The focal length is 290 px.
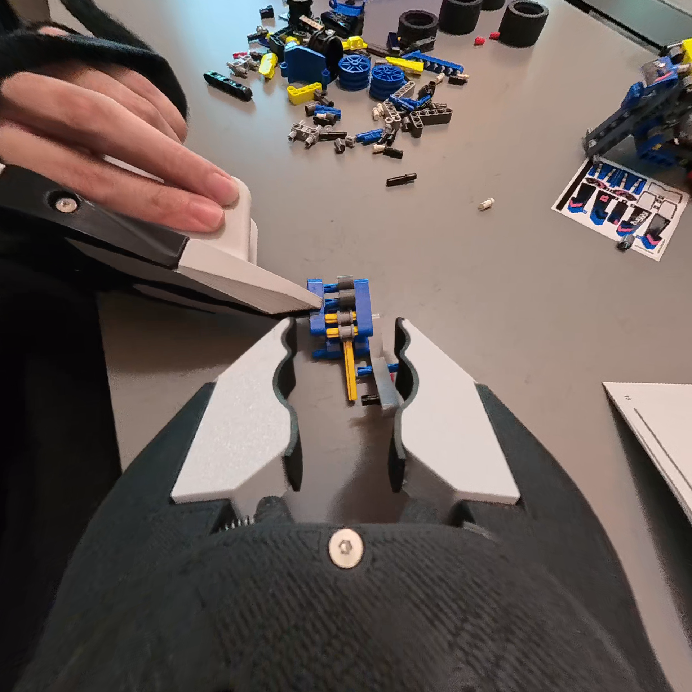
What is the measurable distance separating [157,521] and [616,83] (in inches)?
19.20

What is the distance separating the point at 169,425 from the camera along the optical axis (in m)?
0.08

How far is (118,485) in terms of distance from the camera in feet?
0.21

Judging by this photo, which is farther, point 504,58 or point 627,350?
point 504,58

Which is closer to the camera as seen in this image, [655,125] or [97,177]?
[97,177]

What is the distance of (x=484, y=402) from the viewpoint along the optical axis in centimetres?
8.4

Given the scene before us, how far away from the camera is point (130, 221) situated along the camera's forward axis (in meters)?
0.11

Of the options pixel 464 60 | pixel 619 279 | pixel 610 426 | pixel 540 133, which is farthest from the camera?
pixel 464 60

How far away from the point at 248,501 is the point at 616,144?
38.2 cm

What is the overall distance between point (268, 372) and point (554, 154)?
305 mm

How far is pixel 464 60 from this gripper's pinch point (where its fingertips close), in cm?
34.7

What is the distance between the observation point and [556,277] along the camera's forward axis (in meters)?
0.20

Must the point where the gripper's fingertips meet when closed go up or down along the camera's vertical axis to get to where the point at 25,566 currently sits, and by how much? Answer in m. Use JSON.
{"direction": "down", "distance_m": 0.107}

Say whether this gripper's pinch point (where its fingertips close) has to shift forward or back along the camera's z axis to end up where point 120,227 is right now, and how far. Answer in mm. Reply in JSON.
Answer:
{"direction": "back", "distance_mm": 46}

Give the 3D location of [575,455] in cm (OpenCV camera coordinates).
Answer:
(11.9, 5.7, 15.1)

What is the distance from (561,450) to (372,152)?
0.25 m

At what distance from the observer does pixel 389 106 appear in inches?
10.15

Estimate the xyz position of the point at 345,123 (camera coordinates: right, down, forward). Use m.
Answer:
(0.000, -0.199, 0.260)

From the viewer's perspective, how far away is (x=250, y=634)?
4.1 cm

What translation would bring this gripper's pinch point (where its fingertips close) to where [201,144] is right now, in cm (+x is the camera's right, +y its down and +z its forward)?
(-12.2, -15.6, 9.2)

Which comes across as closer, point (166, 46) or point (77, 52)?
point (77, 52)

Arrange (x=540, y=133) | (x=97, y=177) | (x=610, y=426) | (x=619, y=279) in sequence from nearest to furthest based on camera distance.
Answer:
(x=97, y=177) < (x=610, y=426) < (x=619, y=279) < (x=540, y=133)

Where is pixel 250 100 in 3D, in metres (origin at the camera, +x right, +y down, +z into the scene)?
(-0.089, -0.229, 0.271)

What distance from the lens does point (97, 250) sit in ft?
0.37

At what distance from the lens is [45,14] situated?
67.3 centimetres

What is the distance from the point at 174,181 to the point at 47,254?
6.3 cm

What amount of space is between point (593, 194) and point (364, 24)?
0.32 meters
